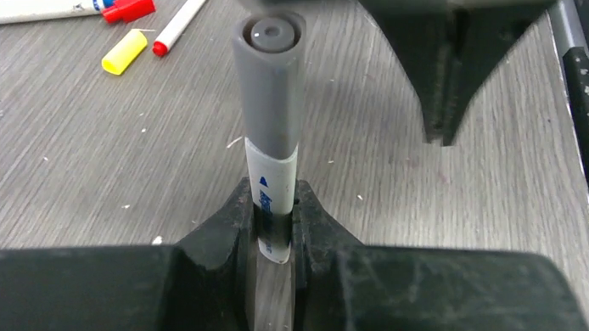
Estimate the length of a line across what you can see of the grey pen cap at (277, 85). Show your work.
Physical span ≈ 1.1 cm
Edges: (240, 85), (303, 85)
Apparent span = 303 − 240 = 63 px
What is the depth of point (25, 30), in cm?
24.6
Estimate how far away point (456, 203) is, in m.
0.172
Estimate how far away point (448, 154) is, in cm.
18.7
